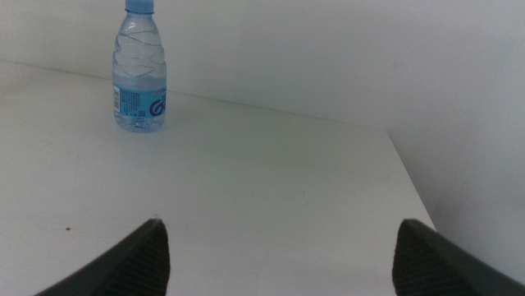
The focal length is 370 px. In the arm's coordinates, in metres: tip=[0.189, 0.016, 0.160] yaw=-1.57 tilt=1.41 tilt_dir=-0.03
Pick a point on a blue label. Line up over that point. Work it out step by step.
Blue label: pixel (135, 103)
Spot straight below the gripper: below the picture
Error right in the picture ~ -0.149 m
Error up in the picture ~ 0.358 m
Picture right, in the arm's axes = (cos(yaw), sin(yaw)) = (cos(-1.57), sin(-1.57)) = (0.001, -1.000)
Picture up, in the arm's axes = (-sin(yaw), cos(yaw)) = (1.000, 0.001)
Move = error right * picture right + error up * picture up = -0.149 * (0.001, -1.000) + 0.358 * (1.000, 0.001) = (0.358, 0.149) m
Goal = tip + move = (0.189, 0.016) + (0.358, 0.149) = (0.547, 0.165) m
Distance to move = sqrt(0.358**2 + 0.149**2) = 0.388 m
Already lined up (within 0.02 m)? 0.388 >= 0.02, so no
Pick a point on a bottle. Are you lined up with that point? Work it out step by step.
Bottle: pixel (139, 64)
Spot straight below the gripper: below the picture
Error right in the picture ~ -0.146 m
Error up in the picture ~ 0.360 m
Picture right, in the arm's axes = (cos(yaw), sin(yaw)) = (cos(-1.57), sin(-1.57)) = (0.001, -1.000)
Picture up, in the arm's axes = (-sin(yaw), cos(yaw)) = (1.000, 0.001)
Move = error right * picture right + error up * picture up = -0.146 * (0.001, -1.000) + 0.360 * (1.000, 0.001) = (0.360, 0.146) m
Goal = tip + move = (0.189, 0.016) + (0.360, 0.146) = (0.549, 0.162) m
Distance to move = sqrt(0.360**2 + 0.146**2) = 0.388 m
Lined up (within 0.02 m)? 0.388 >= 0.02, so no
